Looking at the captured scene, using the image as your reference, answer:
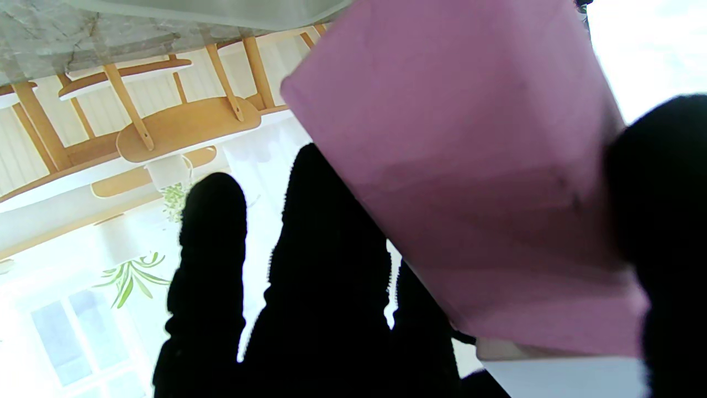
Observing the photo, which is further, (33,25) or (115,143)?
(115,143)

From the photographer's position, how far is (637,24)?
0.749 metres

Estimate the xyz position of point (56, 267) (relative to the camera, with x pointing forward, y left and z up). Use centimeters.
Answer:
(34.2, 33.4, -7.6)

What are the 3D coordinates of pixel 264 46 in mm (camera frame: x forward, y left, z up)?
(447, 122, 230)

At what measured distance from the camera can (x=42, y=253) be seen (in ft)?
1.114

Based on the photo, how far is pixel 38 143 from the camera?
1.137 ft

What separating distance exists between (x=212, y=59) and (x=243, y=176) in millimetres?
170

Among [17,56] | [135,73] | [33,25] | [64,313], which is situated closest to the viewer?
[33,25]

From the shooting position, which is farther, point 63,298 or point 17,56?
point 63,298

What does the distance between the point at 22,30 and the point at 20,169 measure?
181mm

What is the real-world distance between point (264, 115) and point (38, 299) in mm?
344

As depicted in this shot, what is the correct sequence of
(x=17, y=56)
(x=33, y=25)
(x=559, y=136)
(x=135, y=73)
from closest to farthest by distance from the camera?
(x=559, y=136), (x=33, y=25), (x=17, y=56), (x=135, y=73)

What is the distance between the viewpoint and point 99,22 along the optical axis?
26.9 centimetres

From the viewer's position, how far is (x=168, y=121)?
1.277 feet

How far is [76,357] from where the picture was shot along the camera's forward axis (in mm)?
340

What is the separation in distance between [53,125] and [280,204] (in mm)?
281

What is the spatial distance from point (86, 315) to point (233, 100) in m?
0.317

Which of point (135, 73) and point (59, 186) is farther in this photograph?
point (135, 73)

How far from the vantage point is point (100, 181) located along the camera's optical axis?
1.177 ft

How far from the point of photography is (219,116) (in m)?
0.410

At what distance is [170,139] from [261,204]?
5.52 inches

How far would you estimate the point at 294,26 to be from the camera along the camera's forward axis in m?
0.301

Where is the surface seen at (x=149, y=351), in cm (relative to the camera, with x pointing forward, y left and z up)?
(35.7, 23.4, -17.9)
